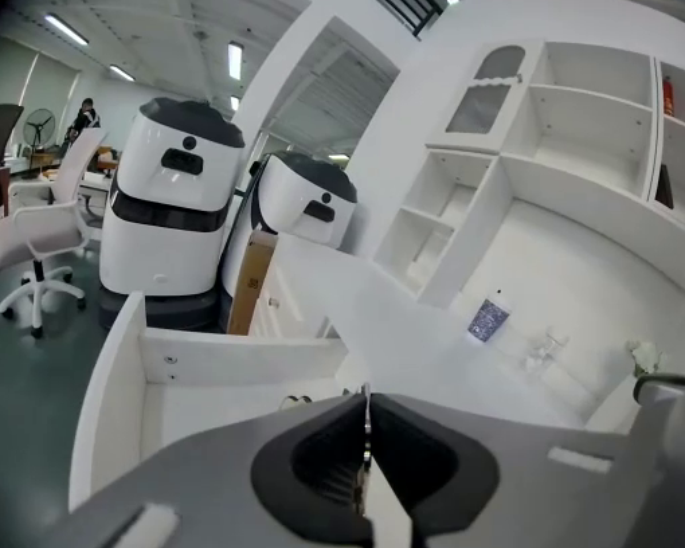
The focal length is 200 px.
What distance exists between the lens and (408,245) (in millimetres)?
834

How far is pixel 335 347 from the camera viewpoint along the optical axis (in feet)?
1.00

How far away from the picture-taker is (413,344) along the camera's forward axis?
12.07 inches

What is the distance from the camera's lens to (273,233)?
98.4cm

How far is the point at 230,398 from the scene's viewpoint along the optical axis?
226 mm

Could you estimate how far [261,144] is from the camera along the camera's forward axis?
4697 millimetres

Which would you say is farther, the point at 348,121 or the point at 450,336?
the point at 348,121

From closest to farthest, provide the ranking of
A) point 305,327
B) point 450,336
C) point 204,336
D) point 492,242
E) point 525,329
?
point 204,336 → point 305,327 → point 450,336 → point 525,329 → point 492,242

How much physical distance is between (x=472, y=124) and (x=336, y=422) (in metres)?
0.84

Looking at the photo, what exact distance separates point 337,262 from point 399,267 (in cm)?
39.5

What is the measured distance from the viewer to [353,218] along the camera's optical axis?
1.43 m

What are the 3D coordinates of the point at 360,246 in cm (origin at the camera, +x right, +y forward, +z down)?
(11.5, 129.8, -17.9)

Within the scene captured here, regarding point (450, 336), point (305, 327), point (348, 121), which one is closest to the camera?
point (305, 327)

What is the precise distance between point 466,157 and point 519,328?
1.933 ft

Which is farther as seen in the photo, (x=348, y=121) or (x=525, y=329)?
(x=348, y=121)

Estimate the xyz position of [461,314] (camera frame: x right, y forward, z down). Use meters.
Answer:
(0.437, 0.657, 0.147)

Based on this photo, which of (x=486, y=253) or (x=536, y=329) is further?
(x=486, y=253)

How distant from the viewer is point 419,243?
859 millimetres

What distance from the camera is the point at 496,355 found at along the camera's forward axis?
43.6 cm

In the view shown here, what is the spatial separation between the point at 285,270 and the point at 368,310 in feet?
0.81

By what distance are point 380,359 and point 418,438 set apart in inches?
7.33

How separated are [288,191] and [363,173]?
0.78 meters

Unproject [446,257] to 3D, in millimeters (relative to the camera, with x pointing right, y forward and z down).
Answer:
(303, 546, -54)
